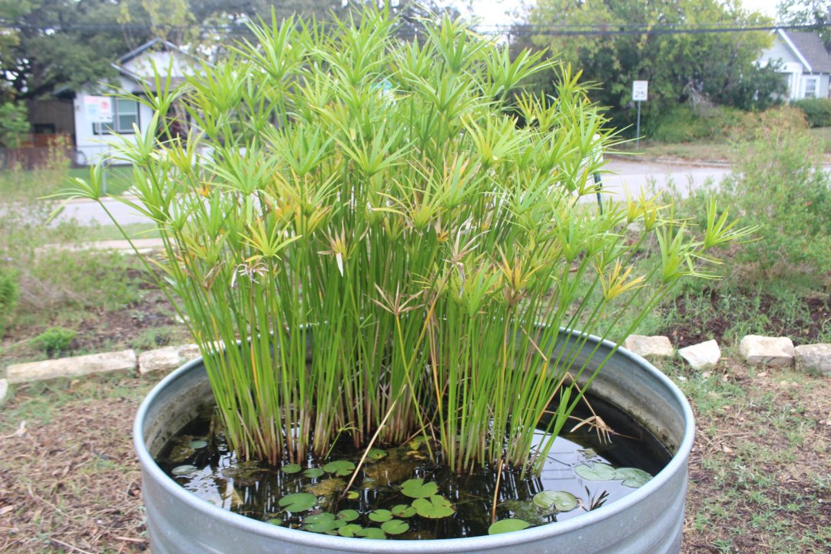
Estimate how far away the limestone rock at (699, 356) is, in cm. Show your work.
Edge pixels: (680, 357), (719, 346)
Real span ≈ 21.6 cm
Span in the image = √((719 - 680)² + (357 - 346)²) = 41 px
Focal length ≈ 630 px
Depth = focal length × real span / span in the image = 630 × 21.6 / 41 = 331.9 cm
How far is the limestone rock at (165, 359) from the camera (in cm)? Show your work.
Edge pixels: (138, 364), (200, 353)
Real span ≈ 33.3 cm
Span in the image = √((200 - 138)² + (364 - 353)²) = 63 px
Depth = focal length × real span / span in the image = 630 × 33.3 / 63 = 333.0 cm
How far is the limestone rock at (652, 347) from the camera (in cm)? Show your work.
Edge pixels: (623, 345), (673, 347)
Real span ≈ 27.8 cm
Span in the image = √((673 - 623)² + (347 - 345)²) = 50 px
Depth = focal length × real span / span in the image = 630 × 27.8 / 50 = 350.3 cm
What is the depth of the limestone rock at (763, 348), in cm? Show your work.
Edge pixels: (738, 348), (794, 352)
Real span ≈ 30.4 cm
Span in the image = √((794 - 738)² + (352 - 348)²) = 56 px
Depth = focal length × real span / span in the image = 630 × 30.4 / 56 = 342.0 cm
